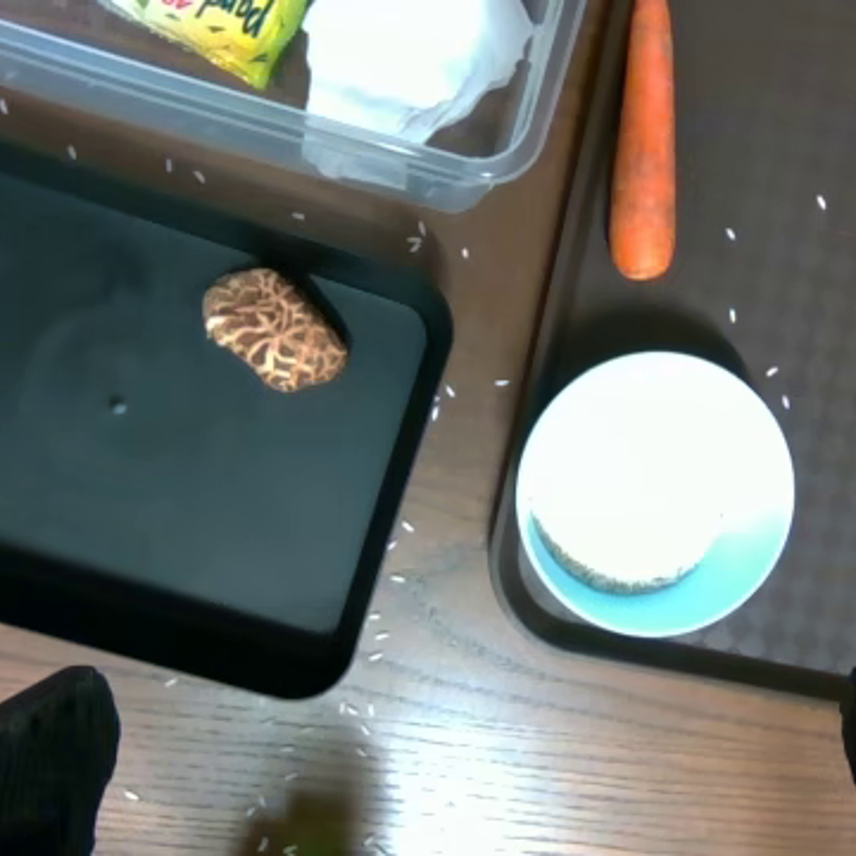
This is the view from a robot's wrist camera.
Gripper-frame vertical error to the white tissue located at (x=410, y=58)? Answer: 7.0 centimetres up
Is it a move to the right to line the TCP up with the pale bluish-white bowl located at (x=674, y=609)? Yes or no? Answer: Yes
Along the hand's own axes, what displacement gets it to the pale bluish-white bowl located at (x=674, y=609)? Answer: 8.5 centimetres right / 14.8 centimetres down / 19.9 centimetres forward
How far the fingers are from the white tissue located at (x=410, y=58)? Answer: 30.5 centimetres
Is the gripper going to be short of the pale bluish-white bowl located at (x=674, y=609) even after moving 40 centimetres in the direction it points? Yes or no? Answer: No
